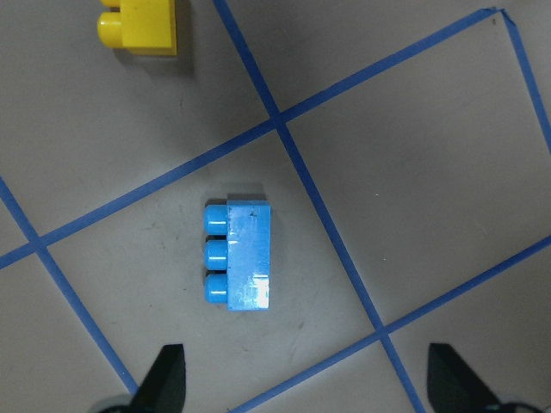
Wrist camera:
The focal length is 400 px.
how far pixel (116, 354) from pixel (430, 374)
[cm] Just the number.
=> 32.4
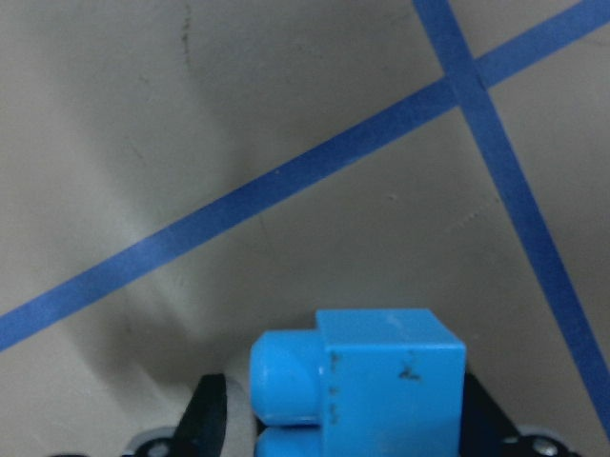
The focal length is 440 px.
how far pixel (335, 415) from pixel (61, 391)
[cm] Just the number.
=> 9.3
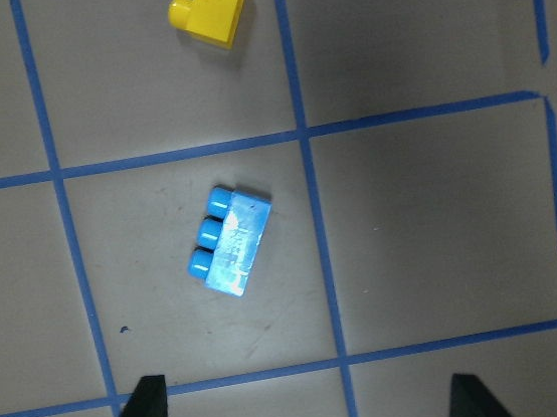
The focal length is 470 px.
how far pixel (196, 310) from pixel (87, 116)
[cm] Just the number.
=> 21.5
